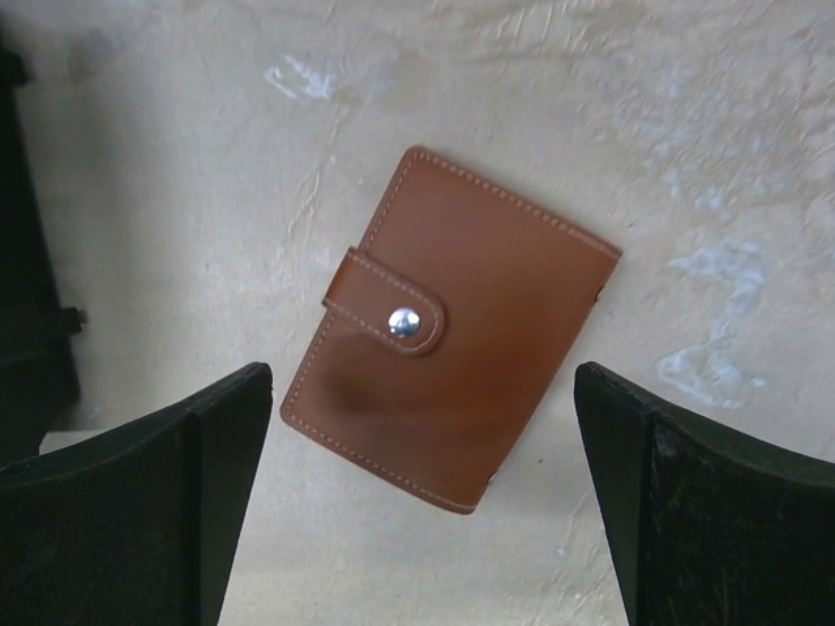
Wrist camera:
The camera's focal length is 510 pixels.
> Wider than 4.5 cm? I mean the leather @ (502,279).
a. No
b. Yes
b
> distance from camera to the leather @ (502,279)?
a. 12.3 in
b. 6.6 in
b
